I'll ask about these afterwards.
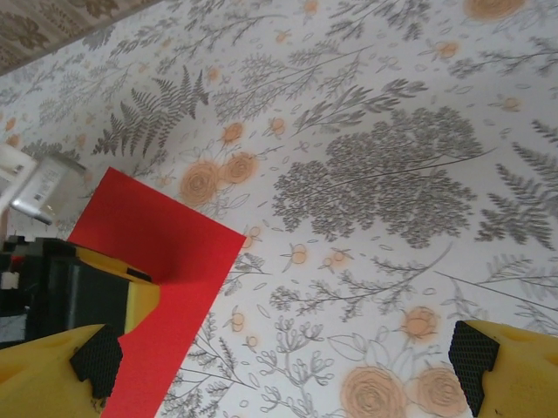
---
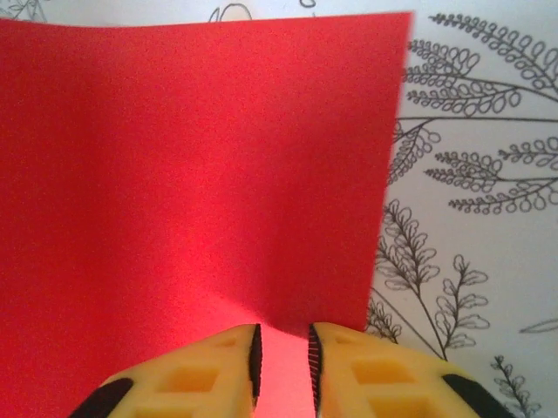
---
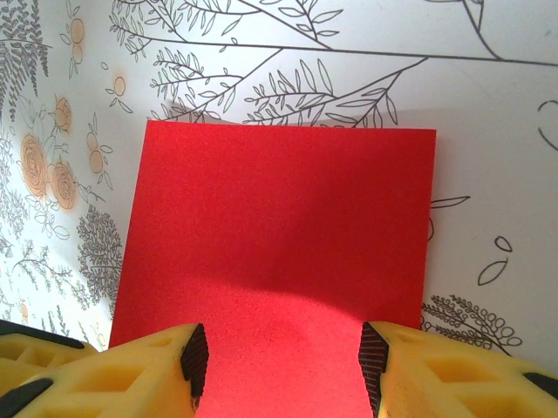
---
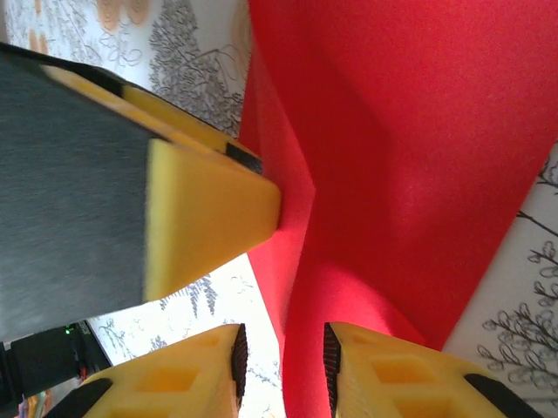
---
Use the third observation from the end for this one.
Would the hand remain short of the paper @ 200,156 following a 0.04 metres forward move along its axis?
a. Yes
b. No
b
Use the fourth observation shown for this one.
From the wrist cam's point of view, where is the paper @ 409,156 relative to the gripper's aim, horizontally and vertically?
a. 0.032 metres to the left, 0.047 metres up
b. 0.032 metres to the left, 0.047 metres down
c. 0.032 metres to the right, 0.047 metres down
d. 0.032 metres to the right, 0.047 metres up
d
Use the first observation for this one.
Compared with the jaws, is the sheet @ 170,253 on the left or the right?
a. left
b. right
a
